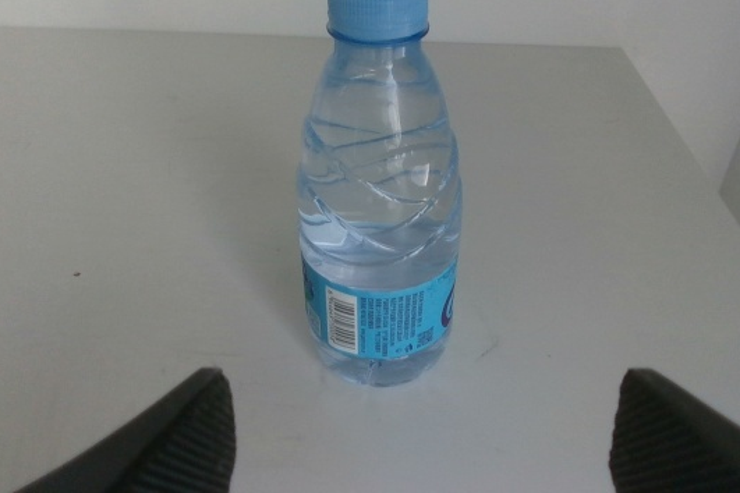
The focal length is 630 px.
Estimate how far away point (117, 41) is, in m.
0.57
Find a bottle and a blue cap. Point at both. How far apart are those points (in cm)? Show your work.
Bottle: pixel (381, 188), depth ≈ 21.8 cm
Blue cap: pixel (374, 17), depth ≈ 19.1 cm
Gap across the image ≈ 4.9 cm
Depth gap = 21.8 - 19.1 = 2.7 cm
Straight-line distance = √(gap across the image² + depth gap²) = √(4.9² + 2.7²) = 5.6 cm
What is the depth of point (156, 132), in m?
0.45
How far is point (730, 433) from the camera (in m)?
0.09
